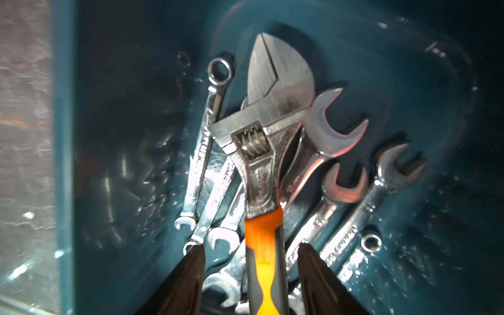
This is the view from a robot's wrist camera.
Where does the slim wrench near (x=218, y=85) lie vertically with respect to the gripper's line of approach, according to the wrist camera (m)?
Up by 0.076 m.
Determine the vertical component, in the gripper camera image, of the orange handle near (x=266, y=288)'s offset from the gripper's pointing line. In m, please.
Down by 0.013 m.
How far past the fingertips, in the pointing direction, is the slim wrench near (x=218, y=85) (m)?
0.043 m.
Which side would I find the slim wrench near (x=218, y=85) on relative to my fingers, left or right?
Left.
